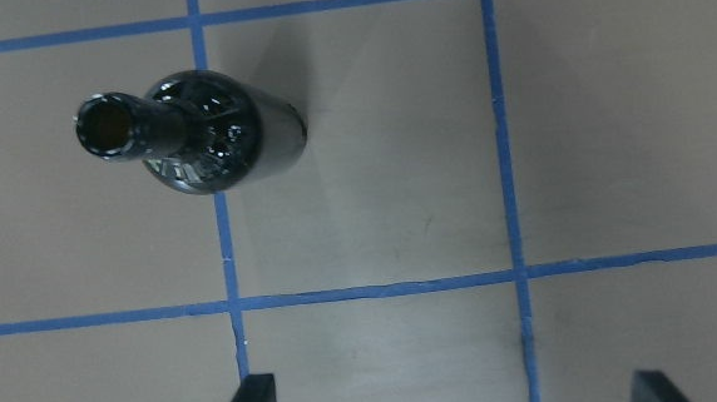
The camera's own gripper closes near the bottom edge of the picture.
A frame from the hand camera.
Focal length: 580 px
Query: I want to touch the bottle at column 202, row 130. How should I move, in my own frame in centimetres? Leave out the unit. Use signs: + is left and up and forward.
Result: 11.7, 6.6, 14.8
